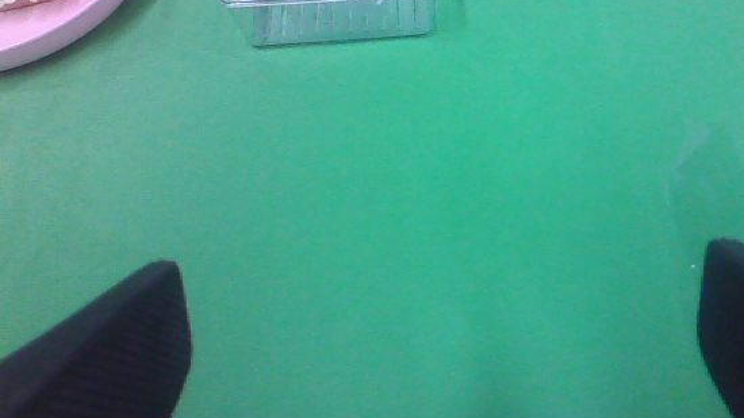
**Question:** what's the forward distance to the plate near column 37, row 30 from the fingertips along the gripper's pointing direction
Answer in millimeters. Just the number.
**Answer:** 334

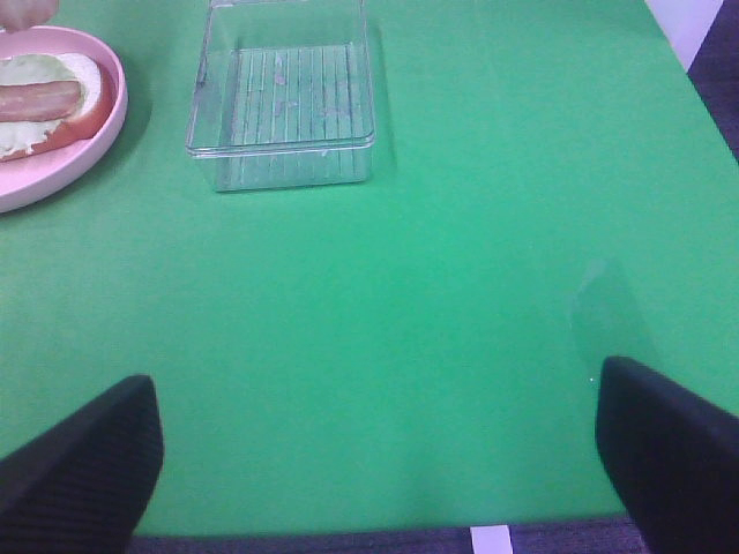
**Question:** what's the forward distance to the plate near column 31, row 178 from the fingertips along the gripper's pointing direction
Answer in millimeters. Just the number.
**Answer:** 334

